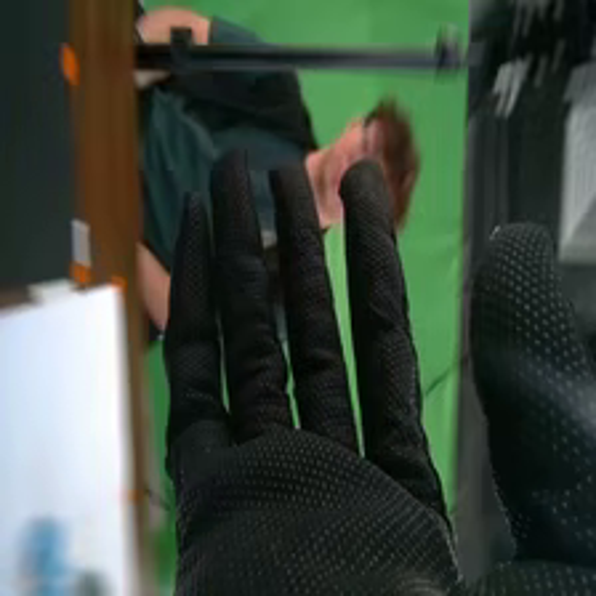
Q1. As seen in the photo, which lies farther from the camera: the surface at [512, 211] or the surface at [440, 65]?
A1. The surface at [512, 211].

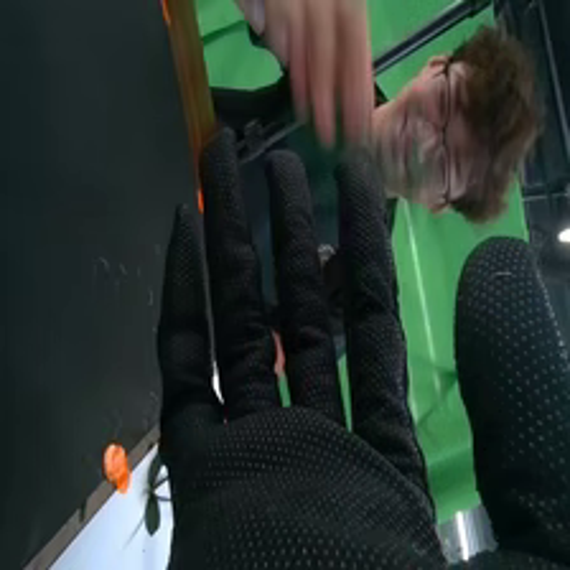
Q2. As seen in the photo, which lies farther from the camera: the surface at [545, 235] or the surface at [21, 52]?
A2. The surface at [545, 235].

